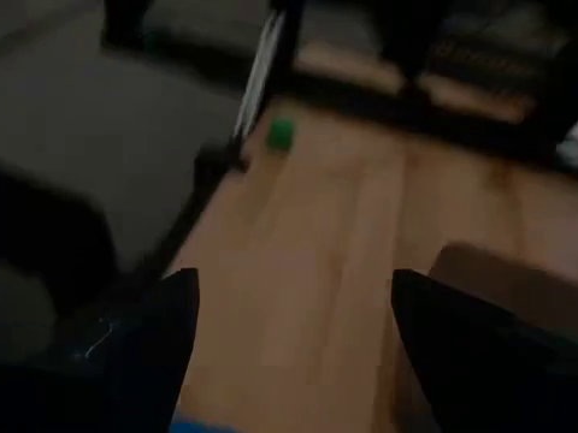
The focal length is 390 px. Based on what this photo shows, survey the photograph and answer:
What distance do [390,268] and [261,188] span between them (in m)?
0.161

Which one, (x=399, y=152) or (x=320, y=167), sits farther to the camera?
(x=399, y=152)

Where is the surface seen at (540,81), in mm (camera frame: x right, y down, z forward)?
(302, -164, 490)

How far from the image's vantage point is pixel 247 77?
0.568 metres

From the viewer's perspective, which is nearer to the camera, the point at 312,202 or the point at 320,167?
the point at 312,202

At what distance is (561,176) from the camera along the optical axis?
1.761ft

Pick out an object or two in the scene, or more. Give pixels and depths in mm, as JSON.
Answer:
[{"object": "lone green cube", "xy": [282, 132], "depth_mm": 472}]

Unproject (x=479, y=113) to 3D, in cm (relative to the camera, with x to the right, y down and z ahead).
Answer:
(27.4, -14.8, 57.9)

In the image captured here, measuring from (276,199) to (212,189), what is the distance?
0.071 m

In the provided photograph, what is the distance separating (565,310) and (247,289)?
25.6 cm

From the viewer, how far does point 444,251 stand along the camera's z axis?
30.7cm

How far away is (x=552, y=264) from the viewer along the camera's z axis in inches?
16.78

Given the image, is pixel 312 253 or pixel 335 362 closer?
pixel 335 362

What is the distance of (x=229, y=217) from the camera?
1.314 ft

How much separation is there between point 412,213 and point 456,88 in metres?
0.312

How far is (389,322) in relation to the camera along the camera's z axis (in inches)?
13.63

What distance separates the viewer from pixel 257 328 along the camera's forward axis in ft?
1.056

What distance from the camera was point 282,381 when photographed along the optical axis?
11.67 inches
